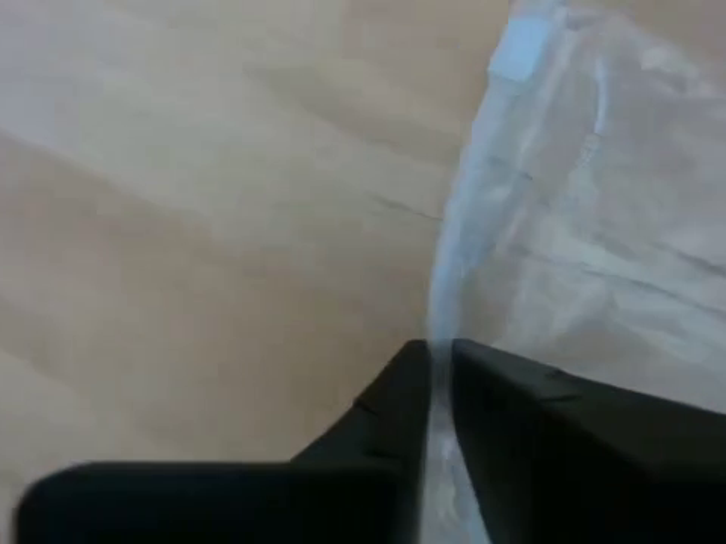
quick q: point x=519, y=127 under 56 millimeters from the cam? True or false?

false

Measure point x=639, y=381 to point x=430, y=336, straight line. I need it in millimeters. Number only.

51

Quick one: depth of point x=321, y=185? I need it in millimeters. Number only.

114

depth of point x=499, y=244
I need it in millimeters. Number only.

113

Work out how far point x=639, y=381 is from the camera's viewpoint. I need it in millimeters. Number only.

112

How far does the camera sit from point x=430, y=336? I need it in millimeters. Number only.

113

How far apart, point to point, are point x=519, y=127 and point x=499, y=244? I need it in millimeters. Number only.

28

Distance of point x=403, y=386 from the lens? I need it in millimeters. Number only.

79

